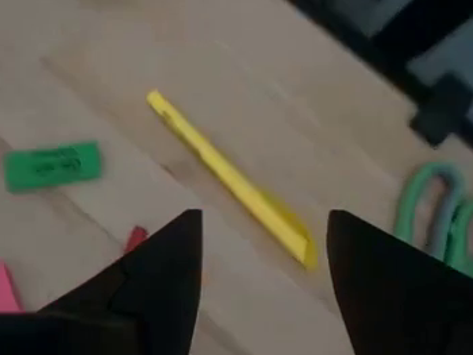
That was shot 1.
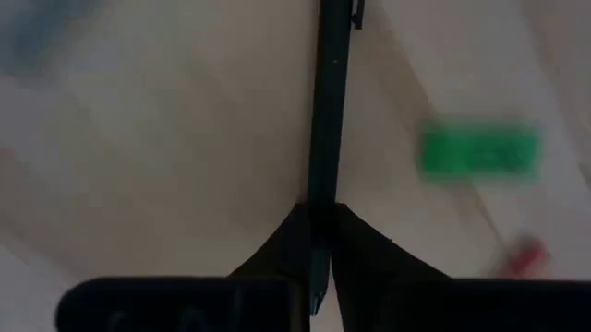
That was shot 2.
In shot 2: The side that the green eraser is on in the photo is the right.
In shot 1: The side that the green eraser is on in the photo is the left.
